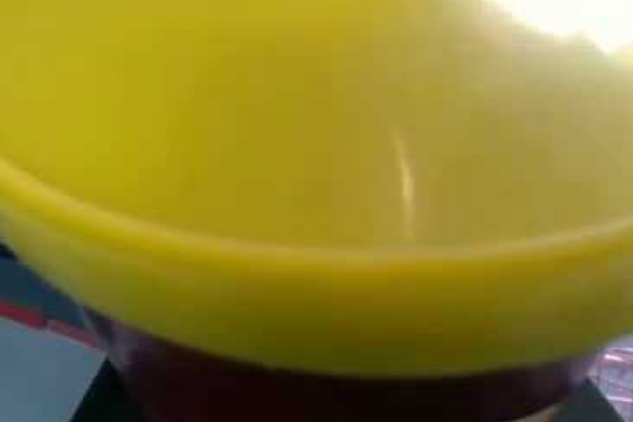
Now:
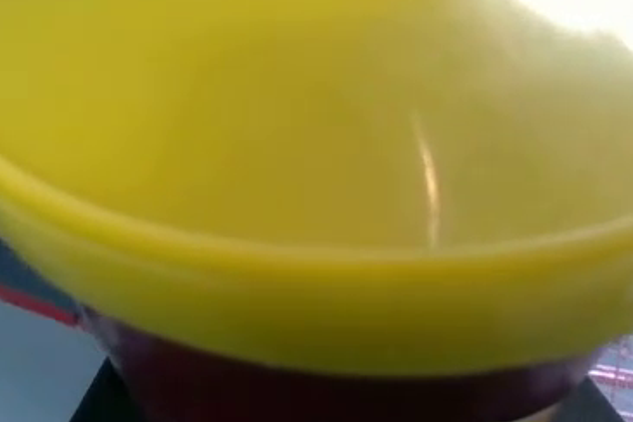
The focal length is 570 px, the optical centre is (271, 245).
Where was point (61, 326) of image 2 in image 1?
[31, 330]
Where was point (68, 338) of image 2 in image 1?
[38, 343]
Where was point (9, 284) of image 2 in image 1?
out of view
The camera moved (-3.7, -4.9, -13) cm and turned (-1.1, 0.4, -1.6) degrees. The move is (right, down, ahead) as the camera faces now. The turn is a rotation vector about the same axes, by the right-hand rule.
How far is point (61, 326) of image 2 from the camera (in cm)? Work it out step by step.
Same point in image 1: (31, 330)
Lens distortion: small
Corrected for the turn = (31, 330) rotated by (1.1, -0.4, 1.6) degrees = (25, 312)
Shift in x = 25 - 61 = -36 px
Pixels from centre = 25 - 271 = -246 px
Depth = (focal length * move right - pixels from centre * move ahead) / shift = (570 * (-3.7) - (-246) * (-13)) / (-36) = (-2109 - 3198) / (-36) = -5307 / (-36) = 147.4 cm
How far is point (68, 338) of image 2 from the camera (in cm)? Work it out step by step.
Same point in image 1: (38, 343)
Lens distortion: small
Corrected for the turn = (38, 343) rotated by (1.1, -0.4, 1.6) degrees = (32, 325)
Shift in x = 32 - 68 = -36 px
Pixels from centre = 32 - 271 = -239 px
Depth = (focal length * move right - pixels from centre * move ahead) / shift = (570 * (-3.7) - (-239) * (-13)) / (-36) = (-2109 - 3107) / (-36) = -5216 / (-36) = 144.9 cm
